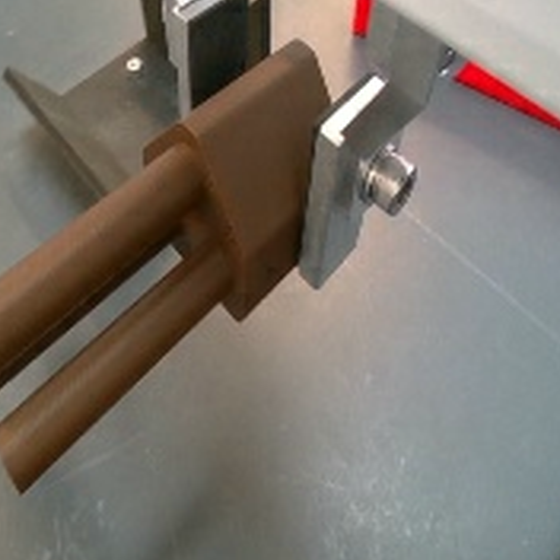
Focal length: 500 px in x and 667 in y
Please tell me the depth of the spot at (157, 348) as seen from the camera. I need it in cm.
10.9 centimeters

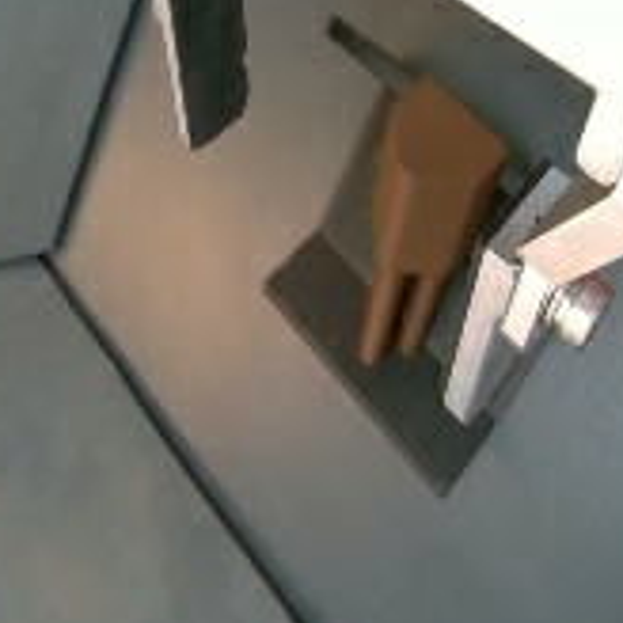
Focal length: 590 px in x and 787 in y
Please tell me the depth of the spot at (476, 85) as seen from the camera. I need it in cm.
28.5 centimeters

